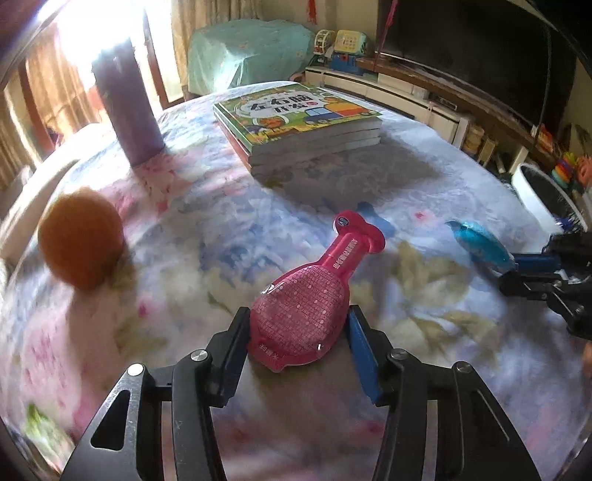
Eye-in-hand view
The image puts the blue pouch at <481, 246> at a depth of 10.1 cm.
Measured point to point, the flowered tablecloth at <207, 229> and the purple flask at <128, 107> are 23.6 cm apart.
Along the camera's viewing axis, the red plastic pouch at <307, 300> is 9.4 cm out.
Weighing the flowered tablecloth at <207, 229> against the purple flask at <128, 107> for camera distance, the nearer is the flowered tablecloth.
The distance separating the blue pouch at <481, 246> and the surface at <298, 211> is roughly 11.8 cm.
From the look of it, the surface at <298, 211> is 14.9 cm from the camera.
